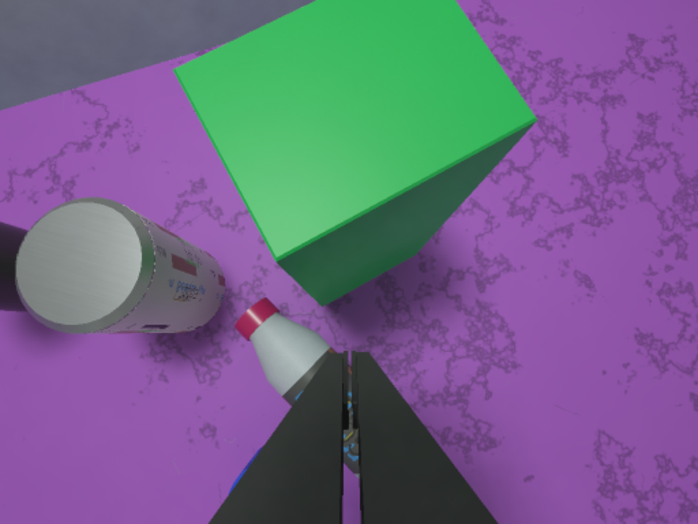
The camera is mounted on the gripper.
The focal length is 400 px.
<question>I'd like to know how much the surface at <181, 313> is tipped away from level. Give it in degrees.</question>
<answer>90</answer>
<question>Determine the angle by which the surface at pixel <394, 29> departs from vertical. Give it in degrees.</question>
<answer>90</answer>
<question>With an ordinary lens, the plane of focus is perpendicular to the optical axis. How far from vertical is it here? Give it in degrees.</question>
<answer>80</answer>
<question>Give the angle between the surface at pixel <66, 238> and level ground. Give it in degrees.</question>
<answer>0</answer>
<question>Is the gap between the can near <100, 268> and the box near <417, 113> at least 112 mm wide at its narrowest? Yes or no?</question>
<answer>no</answer>
